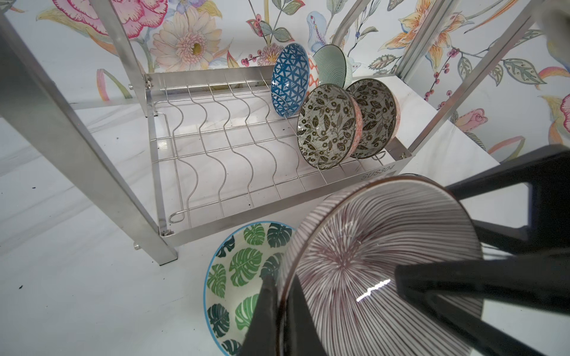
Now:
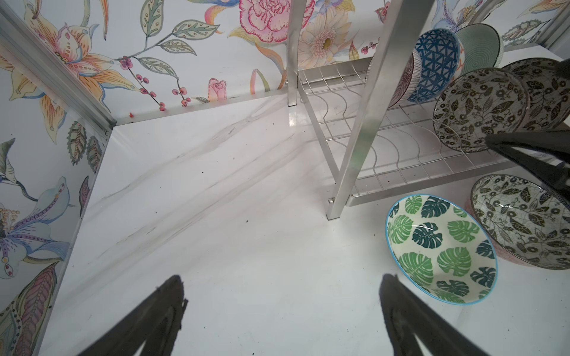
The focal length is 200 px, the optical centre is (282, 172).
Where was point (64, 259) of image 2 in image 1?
out of view
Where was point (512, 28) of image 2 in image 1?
[376, 59]
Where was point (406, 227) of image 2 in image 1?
[254, 262]
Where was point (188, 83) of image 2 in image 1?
out of view
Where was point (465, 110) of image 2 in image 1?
[324, 126]
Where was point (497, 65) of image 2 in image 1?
[346, 84]
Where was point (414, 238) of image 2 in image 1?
[262, 275]
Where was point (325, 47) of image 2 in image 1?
[196, 53]
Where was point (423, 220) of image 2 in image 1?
[273, 251]
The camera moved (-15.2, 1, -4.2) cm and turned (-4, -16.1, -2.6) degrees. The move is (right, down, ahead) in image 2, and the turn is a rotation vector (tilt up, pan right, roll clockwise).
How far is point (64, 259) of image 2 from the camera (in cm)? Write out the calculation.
Same point in image 1: out of view, so can't triangulate
Estimated depth ≈ 35.9 cm
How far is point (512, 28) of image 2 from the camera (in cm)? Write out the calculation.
Same point in image 1: (376, 59)
Lens distortion: small, but non-square pixels can throw off triangulation
Estimated depth ≈ 54.3 cm
